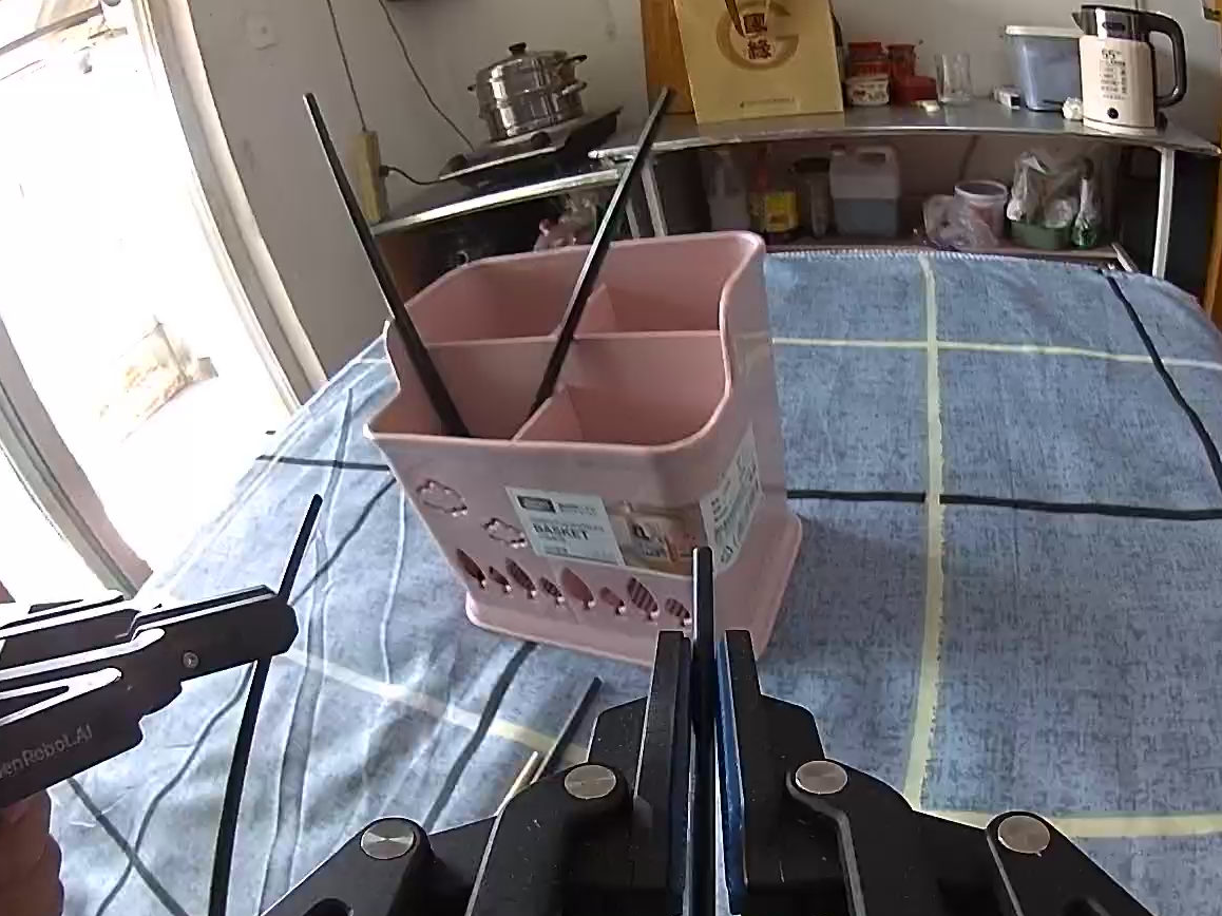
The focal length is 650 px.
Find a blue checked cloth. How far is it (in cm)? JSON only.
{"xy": [1066, 592], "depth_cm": 23.4}
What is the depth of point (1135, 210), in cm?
108.7
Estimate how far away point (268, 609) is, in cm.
16.4
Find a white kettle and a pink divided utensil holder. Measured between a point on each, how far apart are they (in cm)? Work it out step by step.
White kettle: at (1119, 63), depth ≈ 73.3 cm
Pink divided utensil holder: at (568, 520), depth ≈ 21.7 cm
Difference across the image ≈ 103.9 cm
Depth difference = 73.3 - 21.7 = 51.6 cm
Total distance = √(difference across the image² + depth difference²) = √(103.9² + 51.6²) = 116.0 cm
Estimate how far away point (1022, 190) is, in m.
1.170
